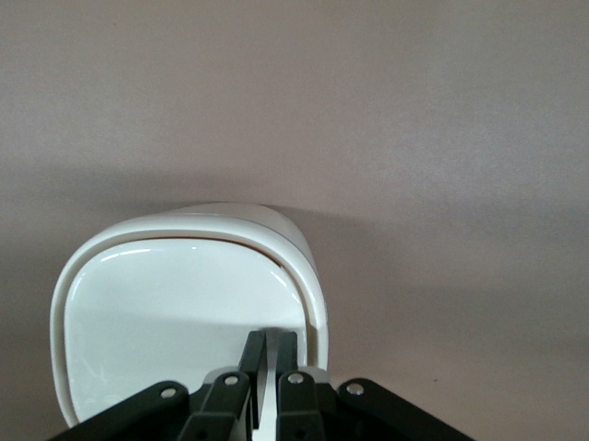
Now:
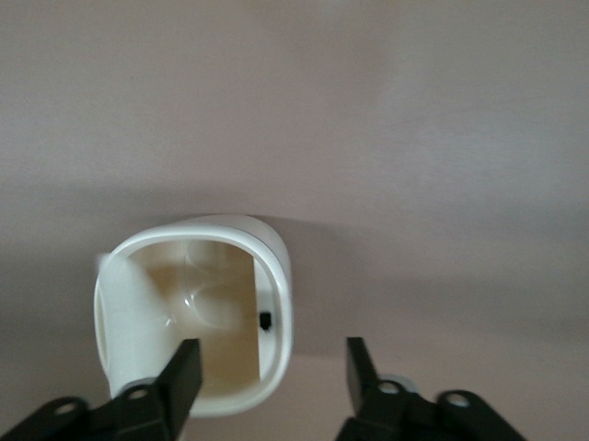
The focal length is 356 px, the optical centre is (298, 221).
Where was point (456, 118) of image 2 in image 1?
[523, 88]
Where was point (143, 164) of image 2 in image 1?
[132, 136]
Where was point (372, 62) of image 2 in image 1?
[422, 13]
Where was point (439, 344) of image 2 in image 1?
[485, 366]
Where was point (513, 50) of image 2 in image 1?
out of view
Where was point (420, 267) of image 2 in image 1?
[467, 272]
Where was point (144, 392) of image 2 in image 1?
on the gripper
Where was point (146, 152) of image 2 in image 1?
[136, 122]
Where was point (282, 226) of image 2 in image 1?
[301, 217]
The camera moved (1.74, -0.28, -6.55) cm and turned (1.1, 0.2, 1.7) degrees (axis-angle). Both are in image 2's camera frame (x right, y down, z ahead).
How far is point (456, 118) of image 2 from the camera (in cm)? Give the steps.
In image 1: (523, 88)
Lens distortion: small
Corrected for the turn = (523, 88) rotated by (-1.1, -0.2, -1.7) degrees = (516, 89)
Disparity in x = 516 - 456 = 60 px
Pixels from centre = 516 - 298 = 218 px
Depth = (focal length * move right - pixels from centre * move ahead) / disparity = (356 * 1.74 - 218 * (-6.55)) / 60 = (619.44 - (-1427.9)) / 60 = 2047.34 / 60 = 34.1 cm
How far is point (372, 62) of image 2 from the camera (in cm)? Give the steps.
In image 1: (422, 13)
Lens distortion: small
Corrected for the turn = (422, 13) rotated by (-1.1, -0.2, -1.7) degrees = (413, 19)
Disparity in y = 19 - 62 = -43 px
Pixels from centre = 19 - 221 = -202 px
Depth = (focal length * move down - pixels from centre * move ahead) / disparity = (356 * (-0.28) - (-202) * (-6.55)) / (-43) = (-99.68 - 1323.1) / (-43) = -1422.78 / (-43) = 33.1 cm
